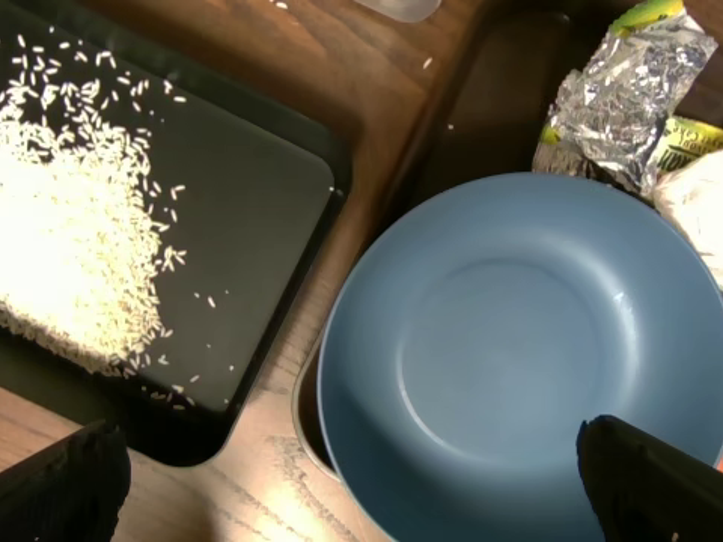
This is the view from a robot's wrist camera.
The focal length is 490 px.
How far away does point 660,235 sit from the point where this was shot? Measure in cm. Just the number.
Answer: 23.4
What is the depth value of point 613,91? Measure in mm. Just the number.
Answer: 237
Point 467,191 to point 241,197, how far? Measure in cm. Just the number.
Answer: 12.3
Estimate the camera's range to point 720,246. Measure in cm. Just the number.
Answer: 24.3
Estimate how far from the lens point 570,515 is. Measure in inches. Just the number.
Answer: 10.5
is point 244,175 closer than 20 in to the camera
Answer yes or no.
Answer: Yes
